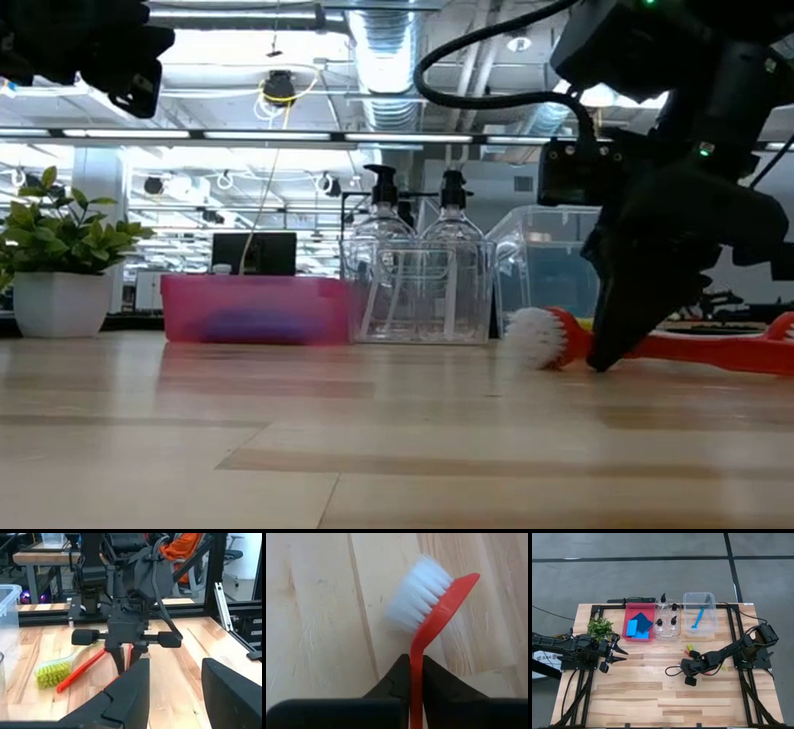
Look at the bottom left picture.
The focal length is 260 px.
Relative to the end effector, the yellow-green brush @ (60, 672) falls on the left.
The up/down move of the end effector in its own frame that lines it up with the yellow-green brush @ (60, 672) is 7 inches down.
Looking through the camera, the yellow-green brush @ (60, 672) is about 18 inches away.
